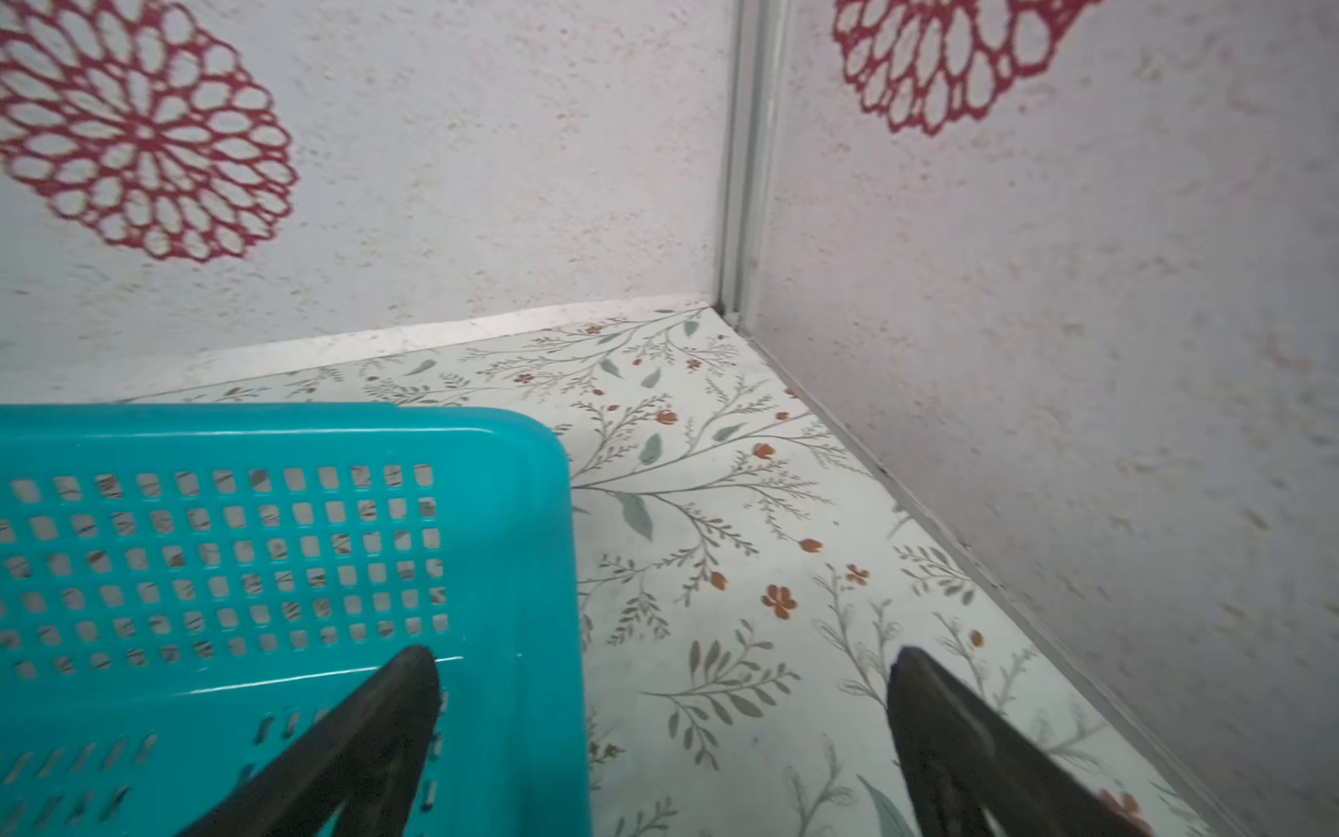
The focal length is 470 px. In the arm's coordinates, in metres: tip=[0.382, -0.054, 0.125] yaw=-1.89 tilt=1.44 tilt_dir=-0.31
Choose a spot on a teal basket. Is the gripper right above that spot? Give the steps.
Teal basket: pixel (234, 550)
Where the gripper would land: below the picture
Error right in the picture ≈ -0.163 m
Error up in the picture ≈ 0.066 m
Picture right, in the arm's axes = (cos(yaw), sin(yaw)) = (cos(-1.89), sin(-1.89)) = (-0.314, -0.949)
Picture up, in the arm's axes = (-sin(yaw), cos(yaw)) = (0.949, -0.314)
Move = error right * picture right + error up * picture up = -0.163 * (-0.314, -0.949) + 0.066 * (0.949, -0.314) = (0.114, 0.134) m
New position = tip + move = (0.382, -0.054) + (0.114, 0.134) = (0.496, 0.080) m
Distance to move = sqrt(0.114^2 + 0.134^2) = 0.176 m
Lined up (within 0.02 m)? 0.176 >= 0.02, so no
